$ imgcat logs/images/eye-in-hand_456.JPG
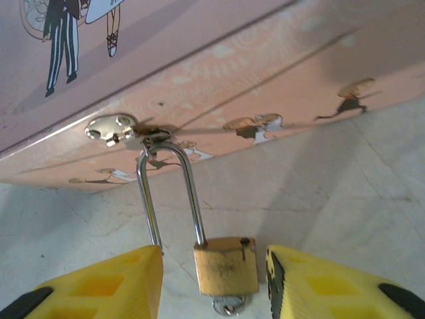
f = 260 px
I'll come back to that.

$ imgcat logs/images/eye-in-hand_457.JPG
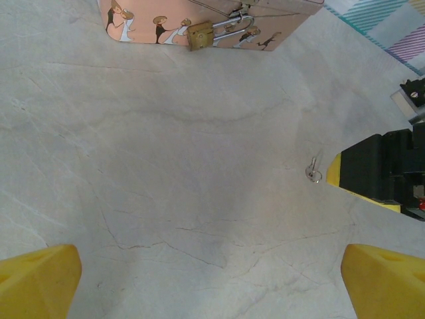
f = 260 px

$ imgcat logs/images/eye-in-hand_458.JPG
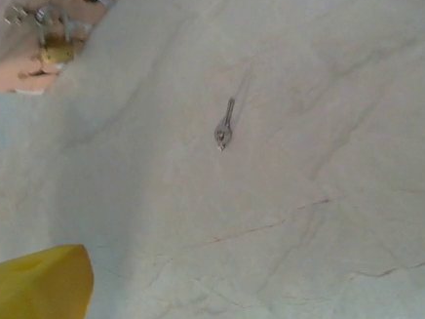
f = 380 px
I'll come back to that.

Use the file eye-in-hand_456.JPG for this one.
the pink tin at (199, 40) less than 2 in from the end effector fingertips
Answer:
no
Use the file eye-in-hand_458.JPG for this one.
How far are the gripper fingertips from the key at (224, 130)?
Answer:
8.0 in
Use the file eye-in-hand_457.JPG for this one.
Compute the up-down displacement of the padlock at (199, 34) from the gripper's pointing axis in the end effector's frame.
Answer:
up by 2.8 in
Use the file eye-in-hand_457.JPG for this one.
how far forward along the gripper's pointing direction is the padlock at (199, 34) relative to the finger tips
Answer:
8.8 in
